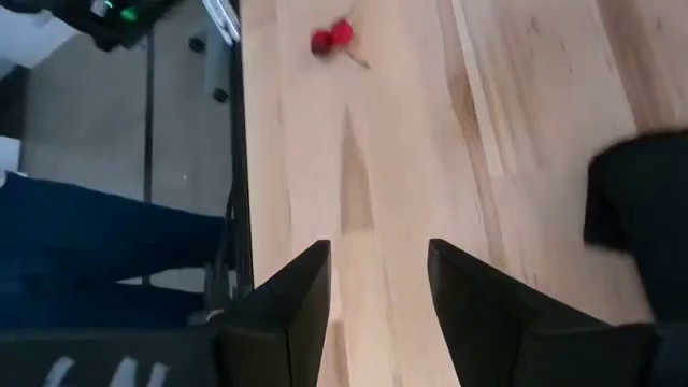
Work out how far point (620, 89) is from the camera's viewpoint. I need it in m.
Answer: 0.22
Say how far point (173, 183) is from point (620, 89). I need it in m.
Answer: 1.88
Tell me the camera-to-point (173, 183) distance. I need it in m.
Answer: 1.77
